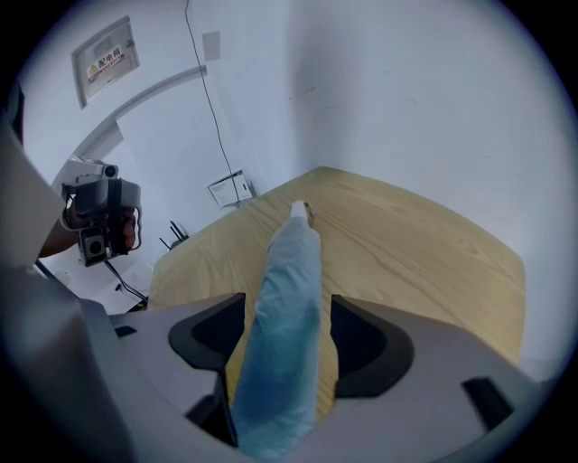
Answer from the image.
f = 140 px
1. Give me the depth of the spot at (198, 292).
approximately 203 mm
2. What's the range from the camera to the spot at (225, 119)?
approximately 751 mm
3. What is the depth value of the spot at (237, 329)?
approximately 75 mm
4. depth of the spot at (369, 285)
approximately 151 mm
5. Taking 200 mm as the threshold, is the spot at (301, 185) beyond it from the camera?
yes
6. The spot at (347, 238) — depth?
approximately 213 mm
